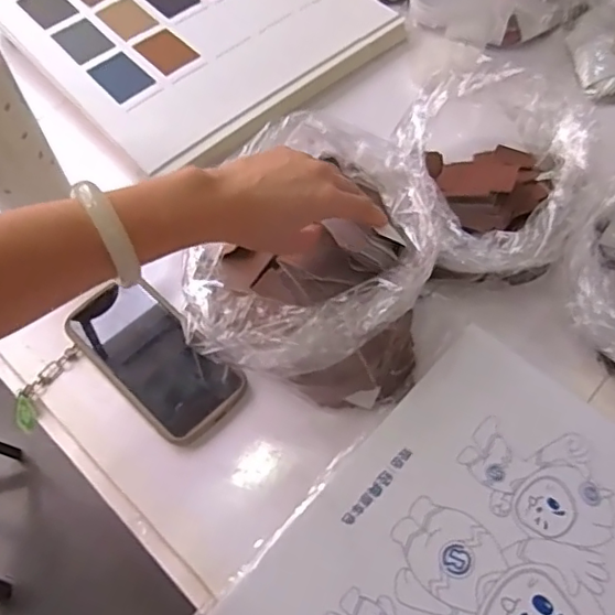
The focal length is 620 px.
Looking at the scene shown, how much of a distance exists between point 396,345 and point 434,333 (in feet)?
0.26

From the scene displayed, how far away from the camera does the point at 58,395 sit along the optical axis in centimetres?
52.9

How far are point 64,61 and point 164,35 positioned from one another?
4.57 inches

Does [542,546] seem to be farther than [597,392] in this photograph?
No

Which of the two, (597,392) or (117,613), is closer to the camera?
(597,392)

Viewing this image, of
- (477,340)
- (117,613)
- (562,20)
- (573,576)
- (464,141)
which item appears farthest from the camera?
(117,613)

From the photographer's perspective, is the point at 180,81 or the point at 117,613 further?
the point at 117,613

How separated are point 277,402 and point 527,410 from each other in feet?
0.64

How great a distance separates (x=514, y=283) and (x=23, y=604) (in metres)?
1.08

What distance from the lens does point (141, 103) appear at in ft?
2.18

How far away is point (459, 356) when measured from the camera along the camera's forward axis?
0.48m

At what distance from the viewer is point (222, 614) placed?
0.40 meters

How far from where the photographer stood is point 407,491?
436 millimetres

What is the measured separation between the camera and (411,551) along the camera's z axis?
0.42m

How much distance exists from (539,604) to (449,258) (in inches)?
10.01

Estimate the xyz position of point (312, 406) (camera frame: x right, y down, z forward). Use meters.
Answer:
(0.004, 0.081, 0.506)

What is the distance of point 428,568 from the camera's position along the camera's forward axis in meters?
0.41

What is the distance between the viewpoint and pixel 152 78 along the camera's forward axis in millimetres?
677

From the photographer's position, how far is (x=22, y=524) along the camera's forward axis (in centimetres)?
133.9

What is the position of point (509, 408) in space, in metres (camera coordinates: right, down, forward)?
(0.151, 0.075, 0.462)

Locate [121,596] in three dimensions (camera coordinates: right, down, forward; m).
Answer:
(-0.335, 0.522, 1.117)

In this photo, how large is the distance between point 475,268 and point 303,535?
0.24 m

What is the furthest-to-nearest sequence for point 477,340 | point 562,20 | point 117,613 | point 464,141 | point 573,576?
1. point 117,613
2. point 562,20
3. point 464,141
4. point 477,340
5. point 573,576
